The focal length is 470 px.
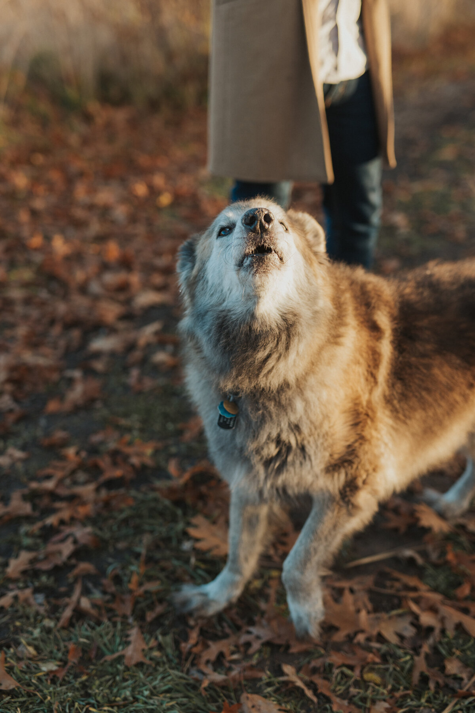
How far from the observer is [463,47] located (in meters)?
13.7

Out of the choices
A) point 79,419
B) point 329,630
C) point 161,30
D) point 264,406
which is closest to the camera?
point 264,406

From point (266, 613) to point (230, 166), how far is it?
245cm

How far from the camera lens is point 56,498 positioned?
2.96 m

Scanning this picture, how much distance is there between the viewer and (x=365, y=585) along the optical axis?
2512mm

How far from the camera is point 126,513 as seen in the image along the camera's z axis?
9.32 feet

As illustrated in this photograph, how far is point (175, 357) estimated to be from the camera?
159 inches

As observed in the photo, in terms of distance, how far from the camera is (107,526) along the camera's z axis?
279 cm

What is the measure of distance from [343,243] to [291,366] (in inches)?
67.5

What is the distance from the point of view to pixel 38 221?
5.98 m

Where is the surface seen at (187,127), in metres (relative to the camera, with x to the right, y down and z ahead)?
(-0.97, -4.43, 9.09)

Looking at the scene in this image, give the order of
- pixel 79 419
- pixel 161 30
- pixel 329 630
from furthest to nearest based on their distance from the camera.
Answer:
pixel 161 30 > pixel 79 419 > pixel 329 630

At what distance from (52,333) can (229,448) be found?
2867 mm

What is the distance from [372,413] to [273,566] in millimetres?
1110

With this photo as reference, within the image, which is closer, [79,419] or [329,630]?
[329,630]

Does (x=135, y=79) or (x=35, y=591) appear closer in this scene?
(x=35, y=591)

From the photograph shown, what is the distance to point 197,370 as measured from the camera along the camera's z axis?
2.18 m

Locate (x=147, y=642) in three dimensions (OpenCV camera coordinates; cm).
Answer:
(-43, 138, 226)

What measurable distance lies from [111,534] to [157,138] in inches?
306

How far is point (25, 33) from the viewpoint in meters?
7.94

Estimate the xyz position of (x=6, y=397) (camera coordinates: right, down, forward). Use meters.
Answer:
(-1.78, 0.32, 3.62)

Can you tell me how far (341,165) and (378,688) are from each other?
2841 mm

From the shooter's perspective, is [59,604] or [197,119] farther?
[197,119]
